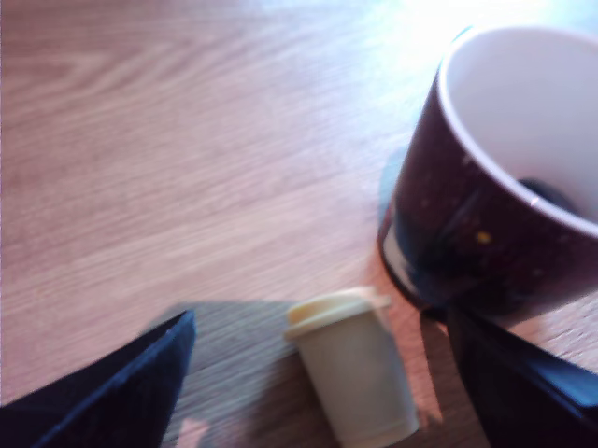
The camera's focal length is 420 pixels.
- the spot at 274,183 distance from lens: 187 mm
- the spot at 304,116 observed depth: 211 mm
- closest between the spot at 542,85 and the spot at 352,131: the spot at 542,85
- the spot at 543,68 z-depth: 141 mm
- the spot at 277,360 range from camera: 146 mm
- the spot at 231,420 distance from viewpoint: 134 mm
